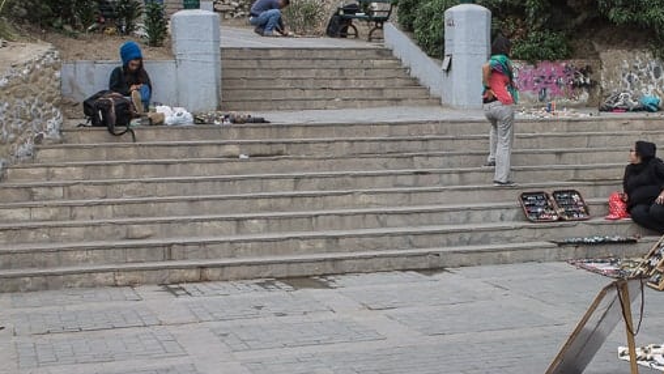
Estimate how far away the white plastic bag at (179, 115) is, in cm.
1429.7
